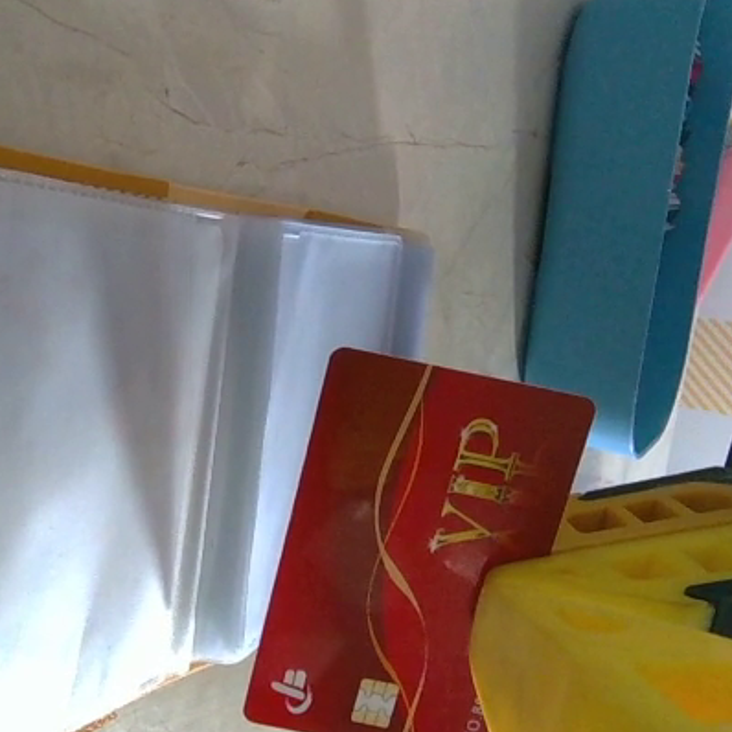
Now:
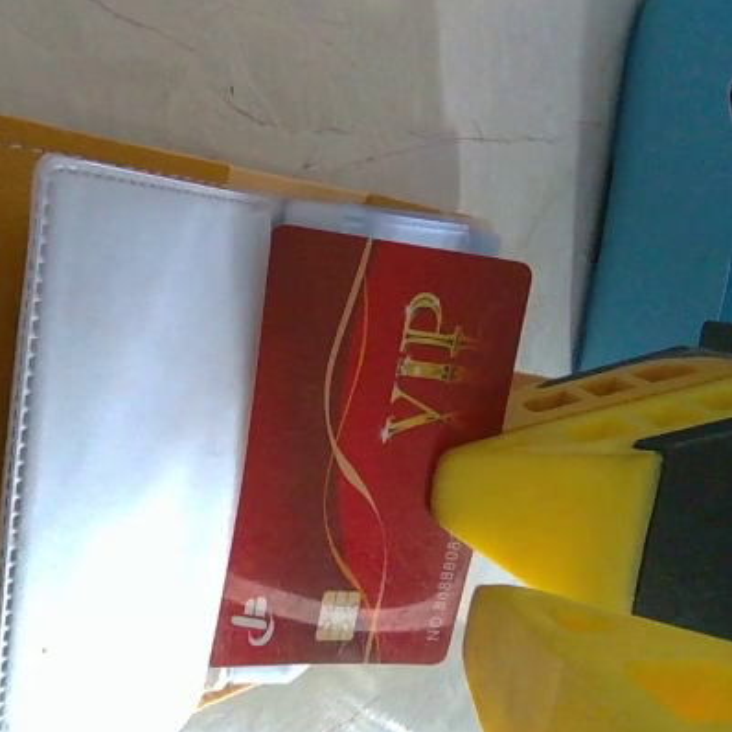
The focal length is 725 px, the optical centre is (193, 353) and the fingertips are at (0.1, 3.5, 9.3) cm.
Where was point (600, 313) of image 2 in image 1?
[543, 319]
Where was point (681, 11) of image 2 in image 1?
[612, 31]
